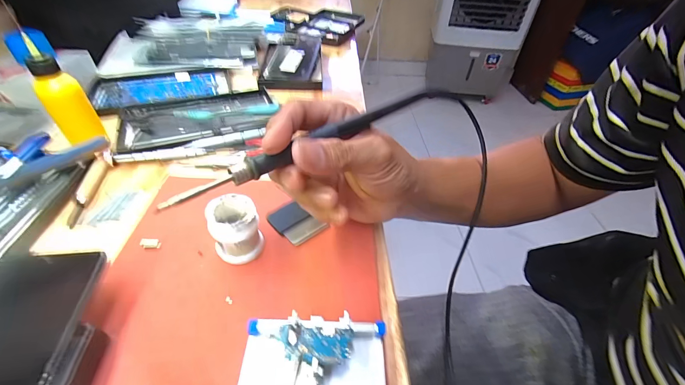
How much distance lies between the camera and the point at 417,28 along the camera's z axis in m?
1.743

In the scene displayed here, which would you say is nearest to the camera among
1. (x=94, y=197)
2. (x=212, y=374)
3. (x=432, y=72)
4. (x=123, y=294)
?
(x=212, y=374)

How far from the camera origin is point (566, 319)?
344 mm

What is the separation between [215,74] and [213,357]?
0.416 meters

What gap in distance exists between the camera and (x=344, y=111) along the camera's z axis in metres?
0.220

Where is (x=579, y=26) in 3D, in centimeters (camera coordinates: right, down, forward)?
(118.8, -83.3, 154.3)

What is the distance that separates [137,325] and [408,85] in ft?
7.206

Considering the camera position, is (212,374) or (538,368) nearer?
(212,374)

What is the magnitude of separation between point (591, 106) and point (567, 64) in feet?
5.854

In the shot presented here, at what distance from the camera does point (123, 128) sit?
35.6cm

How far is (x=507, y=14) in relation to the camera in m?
1.448

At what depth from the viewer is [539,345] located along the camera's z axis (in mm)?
316

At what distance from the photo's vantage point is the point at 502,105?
199.0 centimetres

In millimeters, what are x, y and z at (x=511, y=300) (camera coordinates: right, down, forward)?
(192, 124, 352)

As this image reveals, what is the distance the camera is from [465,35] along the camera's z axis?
5.071 feet

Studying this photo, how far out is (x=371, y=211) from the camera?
244 mm

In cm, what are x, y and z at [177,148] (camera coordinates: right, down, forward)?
(-17.3, -4.6, 32.3)

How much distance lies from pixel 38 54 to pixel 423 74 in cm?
211.3

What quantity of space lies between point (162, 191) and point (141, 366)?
0.156 metres

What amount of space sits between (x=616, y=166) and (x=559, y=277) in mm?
164

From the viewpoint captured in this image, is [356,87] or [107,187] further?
[356,87]

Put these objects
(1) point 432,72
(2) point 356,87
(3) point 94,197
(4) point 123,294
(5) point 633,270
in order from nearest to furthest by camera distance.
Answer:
(4) point 123,294 < (3) point 94,197 < (5) point 633,270 < (2) point 356,87 < (1) point 432,72

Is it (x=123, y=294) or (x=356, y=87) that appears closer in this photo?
(x=123, y=294)
